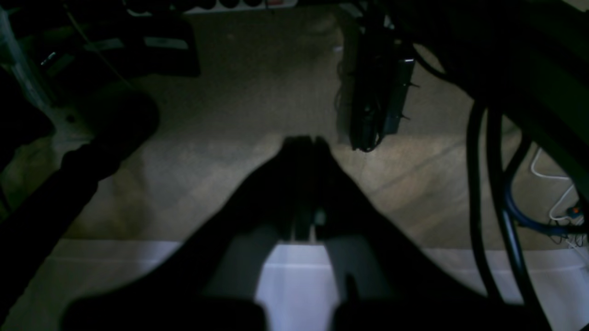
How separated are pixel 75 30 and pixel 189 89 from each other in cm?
23.1

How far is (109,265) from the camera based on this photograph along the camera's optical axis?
86.2cm

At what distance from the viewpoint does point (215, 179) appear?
79.6cm

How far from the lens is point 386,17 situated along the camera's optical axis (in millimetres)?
449

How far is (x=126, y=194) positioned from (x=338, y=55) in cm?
78.6

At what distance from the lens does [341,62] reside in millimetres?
563

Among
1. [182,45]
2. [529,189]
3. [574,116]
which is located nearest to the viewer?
[574,116]

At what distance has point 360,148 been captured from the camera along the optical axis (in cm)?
65.3

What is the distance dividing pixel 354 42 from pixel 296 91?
17.0 centimetres

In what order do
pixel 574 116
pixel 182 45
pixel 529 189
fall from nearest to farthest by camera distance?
1. pixel 574 116
2. pixel 182 45
3. pixel 529 189

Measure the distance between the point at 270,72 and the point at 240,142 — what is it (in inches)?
8.67

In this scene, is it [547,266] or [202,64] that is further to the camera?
[547,266]

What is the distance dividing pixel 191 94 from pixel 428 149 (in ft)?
2.173

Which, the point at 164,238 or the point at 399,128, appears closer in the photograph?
the point at 399,128

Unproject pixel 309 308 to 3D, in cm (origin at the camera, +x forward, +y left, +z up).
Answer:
(81.2, -3.2, -45.8)

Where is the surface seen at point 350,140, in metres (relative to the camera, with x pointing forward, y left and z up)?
(0.666, -0.137, 0.074)

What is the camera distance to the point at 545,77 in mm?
123

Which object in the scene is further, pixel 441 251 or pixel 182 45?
pixel 441 251

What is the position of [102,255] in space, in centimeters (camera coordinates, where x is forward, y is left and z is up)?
(87.8, 69.8, -31.1)

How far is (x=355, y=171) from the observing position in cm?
77.4

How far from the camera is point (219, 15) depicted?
1.678ft

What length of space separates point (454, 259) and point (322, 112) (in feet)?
2.725

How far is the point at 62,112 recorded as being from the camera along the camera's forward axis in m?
0.651
